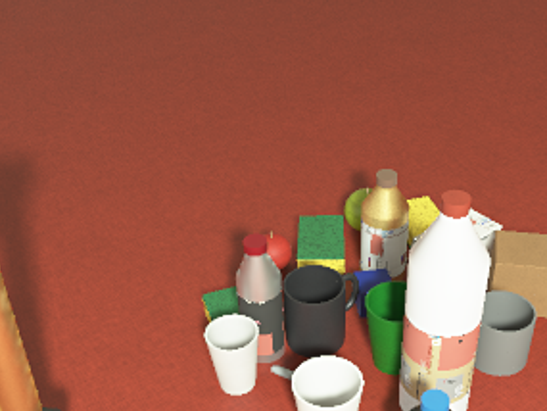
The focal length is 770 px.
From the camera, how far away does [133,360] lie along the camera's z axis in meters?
1.06

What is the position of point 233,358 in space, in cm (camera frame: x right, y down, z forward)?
(-5.0, 19.0, 94.4)

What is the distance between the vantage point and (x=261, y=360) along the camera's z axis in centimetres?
103.5

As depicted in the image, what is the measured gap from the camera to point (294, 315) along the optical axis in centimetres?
101.1

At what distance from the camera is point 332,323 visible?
39.93 inches

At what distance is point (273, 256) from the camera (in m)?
1.17

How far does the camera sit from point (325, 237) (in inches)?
47.69

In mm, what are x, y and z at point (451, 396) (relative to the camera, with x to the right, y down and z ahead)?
(215, 230, 903)

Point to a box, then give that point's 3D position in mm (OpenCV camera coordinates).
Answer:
(528,267), at (349, 86, 1040)

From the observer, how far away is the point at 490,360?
98.4 centimetres

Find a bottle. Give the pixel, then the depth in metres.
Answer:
[261, 298], 0.974 metres

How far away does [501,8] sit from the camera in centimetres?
204.5
